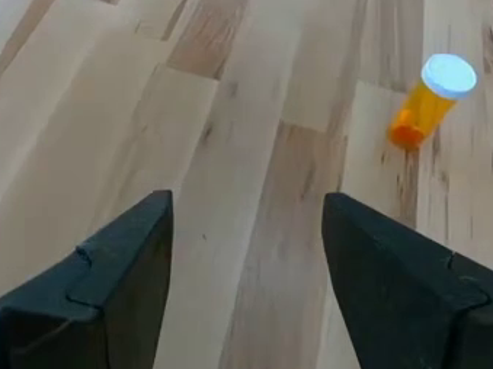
After spinning the image half a turn, is the white cap near (x=448, y=76) on the left-hand side?
=> Yes
Sharing only one half of the picture, right or left, which half would mostly show the white cap near (x=448, y=76)?
=> Right
